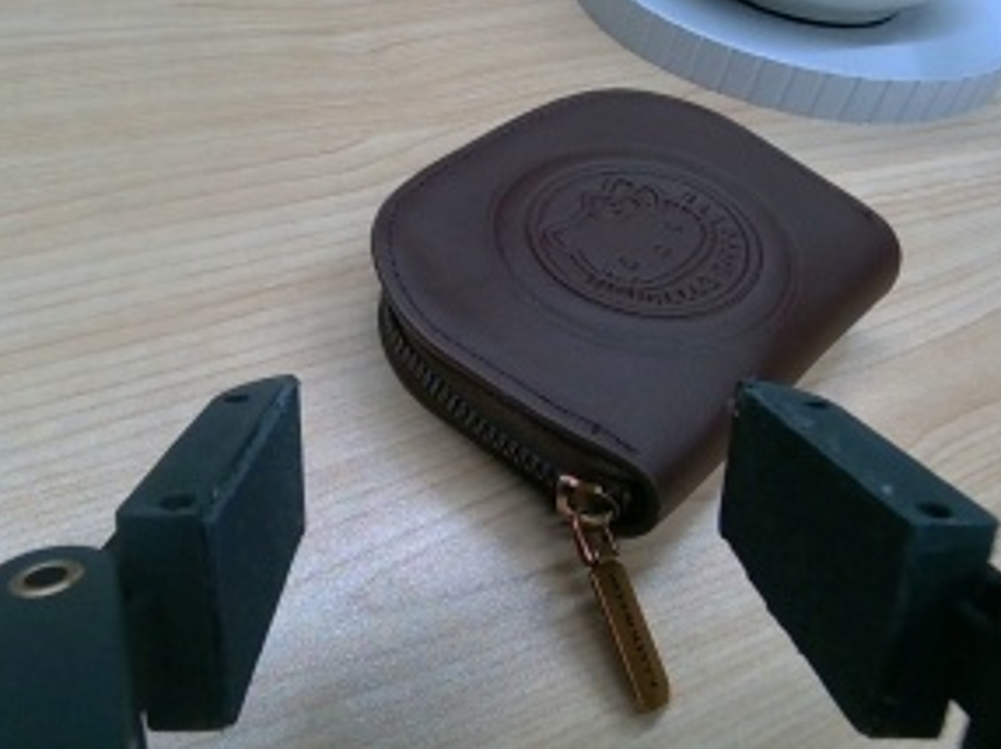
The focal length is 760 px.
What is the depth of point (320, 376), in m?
0.163
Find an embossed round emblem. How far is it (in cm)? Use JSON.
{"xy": [645, 239], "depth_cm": 15.9}
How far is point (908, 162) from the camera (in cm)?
23.8
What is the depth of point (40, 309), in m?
0.167
